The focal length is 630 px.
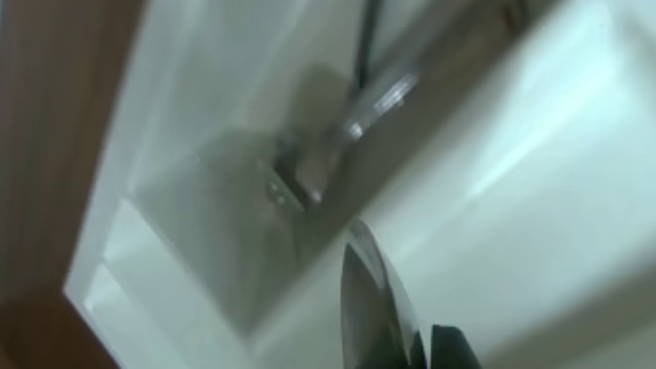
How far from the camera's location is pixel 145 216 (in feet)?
1.09

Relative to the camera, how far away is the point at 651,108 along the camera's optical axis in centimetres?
17.4

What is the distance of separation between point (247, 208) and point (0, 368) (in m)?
0.76

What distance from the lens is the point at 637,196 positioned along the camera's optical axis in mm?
190

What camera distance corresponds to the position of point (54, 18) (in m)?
0.42

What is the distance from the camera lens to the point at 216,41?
9.90 inches

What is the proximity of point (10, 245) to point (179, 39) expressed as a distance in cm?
54.5

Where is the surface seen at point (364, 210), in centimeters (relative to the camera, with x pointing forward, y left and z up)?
(27.4, -1.7, -1.1)

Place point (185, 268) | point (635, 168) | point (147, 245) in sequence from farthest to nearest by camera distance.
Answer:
1. point (147, 245)
2. point (185, 268)
3. point (635, 168)

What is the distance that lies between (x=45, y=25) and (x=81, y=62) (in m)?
0.04

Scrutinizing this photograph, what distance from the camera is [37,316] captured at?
742 millimetres

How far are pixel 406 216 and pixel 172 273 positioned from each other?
0.19 m

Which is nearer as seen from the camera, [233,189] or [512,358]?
[512,358]

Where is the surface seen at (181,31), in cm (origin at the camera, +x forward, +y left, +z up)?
(24.1, 5.4, 5.8)

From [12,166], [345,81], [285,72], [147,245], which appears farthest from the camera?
[12,166]

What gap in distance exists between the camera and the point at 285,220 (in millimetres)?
311

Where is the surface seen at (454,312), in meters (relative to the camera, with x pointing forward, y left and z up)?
(0.274, -0.056, -0.055)

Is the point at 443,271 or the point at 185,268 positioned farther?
the point at 185,268

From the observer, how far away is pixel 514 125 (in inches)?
8.20

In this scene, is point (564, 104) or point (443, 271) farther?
point (443, 271)

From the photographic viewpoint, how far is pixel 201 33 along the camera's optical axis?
9.51 inches

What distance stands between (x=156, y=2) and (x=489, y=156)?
0.14 metres

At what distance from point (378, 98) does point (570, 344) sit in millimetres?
121
